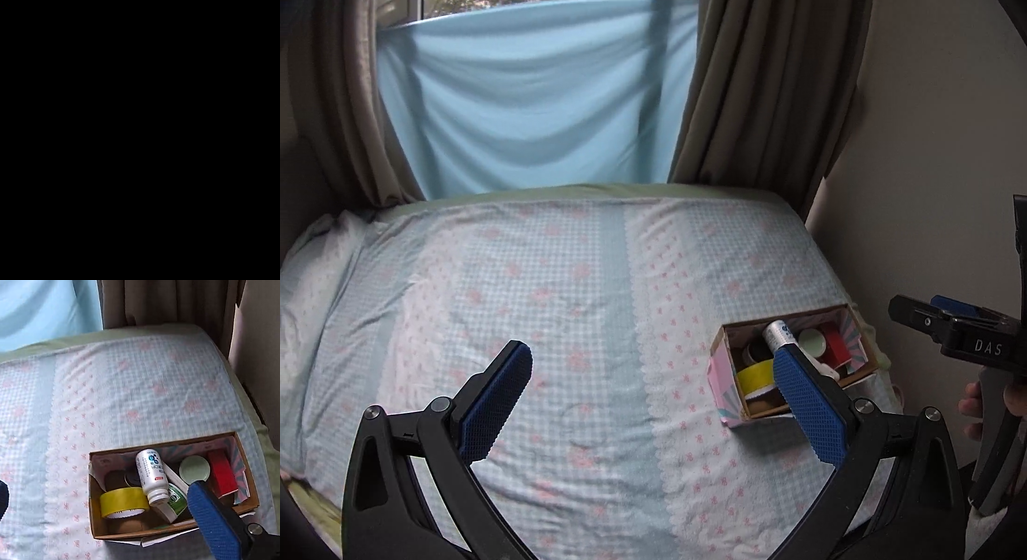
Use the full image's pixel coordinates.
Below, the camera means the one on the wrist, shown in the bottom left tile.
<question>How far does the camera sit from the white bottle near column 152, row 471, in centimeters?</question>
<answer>39.7 centimeters.</answer>
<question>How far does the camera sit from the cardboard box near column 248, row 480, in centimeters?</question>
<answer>38.9 centimeters.</answer>
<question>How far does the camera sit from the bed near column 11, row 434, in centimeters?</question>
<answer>56.5 centimeters.</answer>
